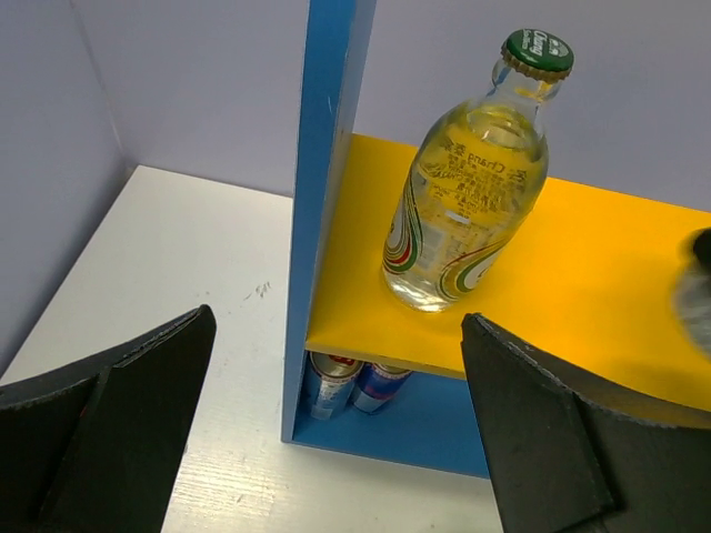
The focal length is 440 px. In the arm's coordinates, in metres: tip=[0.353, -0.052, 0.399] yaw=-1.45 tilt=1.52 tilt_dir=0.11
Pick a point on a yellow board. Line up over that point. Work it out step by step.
Yellow board: pixel (600, 278)
Spot straight below the gripper: (283, 499)
Offset right in the picture ≈ 0.215 m
Offset up in the picture ≈ 0.119 m
Picture right, in the arm's axes = (cos(yaw), sin(yaw)) = (cos(-1.45), sin(-1.45)) = (0.121, -0.993)
Picture up, in the arm's axes = (-sin(yaw), cos(yaw)) = (0.993, 0.121)
Move = offset right * picture right + offset up * picture up = 0.215 * (0.121, -0.993) + 0.119 * (0.993, 0.121) = (0.144, -0.199) m
New position = tip + move = (0.353, -0.052) + (0.144, -0.199) = (0.497, -0.251) m
Length of the move = sqrt(0.144^2 + (-0.199)^2) = 0.246 m
Lined up already (within 0.02 m)? 0.246 >= 0.02, so no
